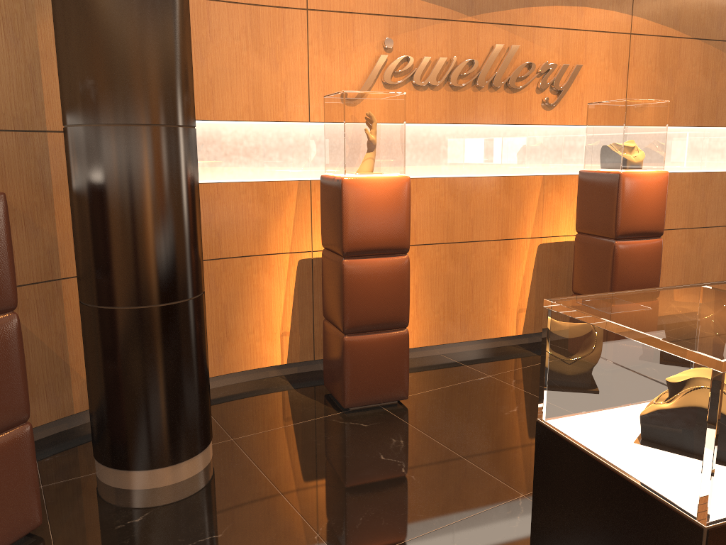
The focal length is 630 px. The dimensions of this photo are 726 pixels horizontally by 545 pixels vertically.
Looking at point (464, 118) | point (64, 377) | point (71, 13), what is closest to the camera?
point (71, 13)

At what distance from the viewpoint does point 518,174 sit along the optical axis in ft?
16.7

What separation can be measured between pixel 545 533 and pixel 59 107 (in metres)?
3.25

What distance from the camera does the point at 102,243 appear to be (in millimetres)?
2903

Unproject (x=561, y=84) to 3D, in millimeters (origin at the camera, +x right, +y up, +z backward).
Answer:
(1601, 1521, -5080)

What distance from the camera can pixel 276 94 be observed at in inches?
169

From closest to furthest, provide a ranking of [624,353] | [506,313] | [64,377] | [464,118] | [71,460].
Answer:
[624,353] < [71,460] < [64,377] < [464,118] < [506,313]

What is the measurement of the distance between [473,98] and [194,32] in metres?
2.11

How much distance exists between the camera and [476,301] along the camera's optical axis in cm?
516

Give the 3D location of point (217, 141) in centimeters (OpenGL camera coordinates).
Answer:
(-96, 87, -416)

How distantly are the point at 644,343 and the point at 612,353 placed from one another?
12 centimetres

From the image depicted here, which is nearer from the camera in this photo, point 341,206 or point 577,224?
point 341,206

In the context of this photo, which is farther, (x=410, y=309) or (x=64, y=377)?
(x=410, y=309)

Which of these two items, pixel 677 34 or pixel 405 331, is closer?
pixel 405 331

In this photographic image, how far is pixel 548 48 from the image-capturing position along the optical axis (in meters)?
4.98

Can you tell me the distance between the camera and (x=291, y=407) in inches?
163

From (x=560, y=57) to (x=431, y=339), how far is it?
2.49 m

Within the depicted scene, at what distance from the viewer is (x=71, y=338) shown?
3718 mm

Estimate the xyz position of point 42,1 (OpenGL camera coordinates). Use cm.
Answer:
(-172, 145, -338)

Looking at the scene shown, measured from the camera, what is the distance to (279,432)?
12.4 ft

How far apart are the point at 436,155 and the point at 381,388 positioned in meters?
1.86

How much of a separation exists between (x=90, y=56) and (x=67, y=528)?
2.09m

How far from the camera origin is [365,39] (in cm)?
445
